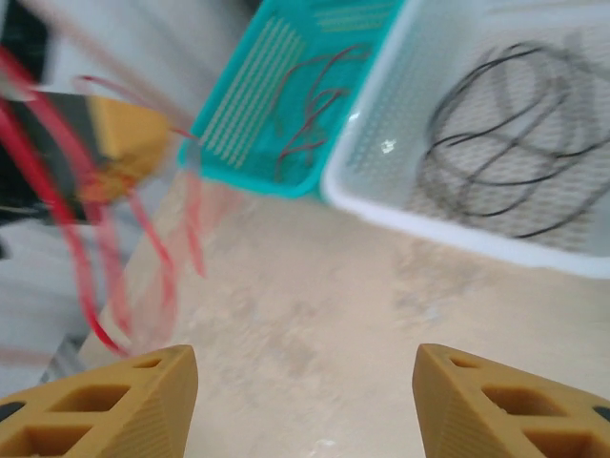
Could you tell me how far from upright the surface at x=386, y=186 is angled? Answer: 15°
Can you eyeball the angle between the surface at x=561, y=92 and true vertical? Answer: 89°
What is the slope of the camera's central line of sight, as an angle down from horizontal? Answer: 51°
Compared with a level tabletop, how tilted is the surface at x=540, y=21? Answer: 45°
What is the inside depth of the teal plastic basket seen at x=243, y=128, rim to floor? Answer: 10 cm
